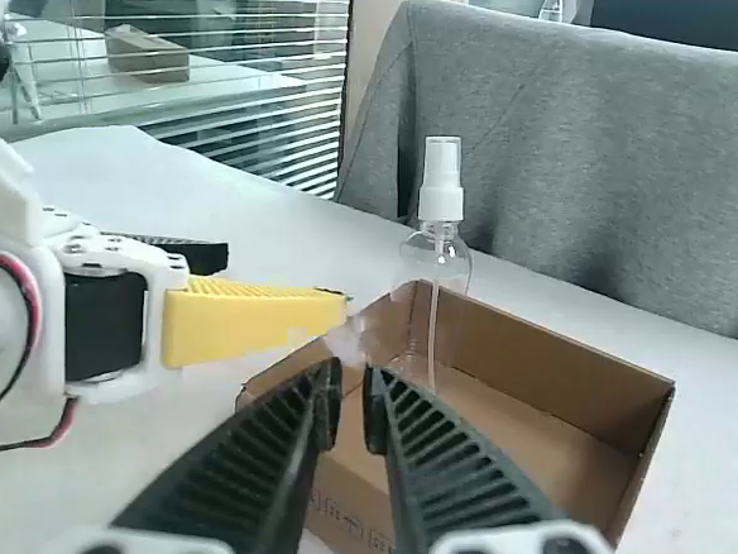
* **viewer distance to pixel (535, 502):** 8.6 cm.
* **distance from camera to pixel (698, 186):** 40.4 cm.
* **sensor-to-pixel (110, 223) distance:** 51.3 cm.
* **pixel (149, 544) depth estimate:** 7.3 cm.
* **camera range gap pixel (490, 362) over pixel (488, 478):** 24.6 cm.
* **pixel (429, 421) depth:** 10.8 cm.
